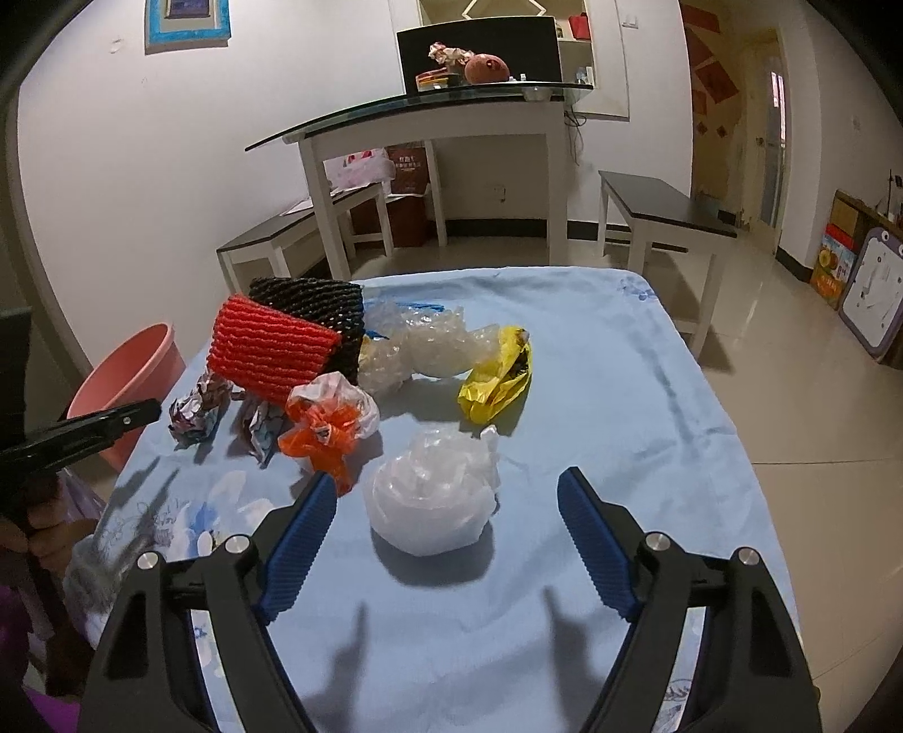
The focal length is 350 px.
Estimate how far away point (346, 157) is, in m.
1.539
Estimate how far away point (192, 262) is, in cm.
92.6
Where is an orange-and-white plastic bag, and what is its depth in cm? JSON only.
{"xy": [325, 423], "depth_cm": 18.5}
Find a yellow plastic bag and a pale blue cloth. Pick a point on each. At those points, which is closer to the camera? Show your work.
Yellow plastic bag: at (497, 378), depth ≈ 22.2 cm
Pale blue cloth: at (593, 361), depth ≈ 25.4 cm
Depths: 22.2 < 25.4
Closer: yellow plastic bag
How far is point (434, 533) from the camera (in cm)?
13.5
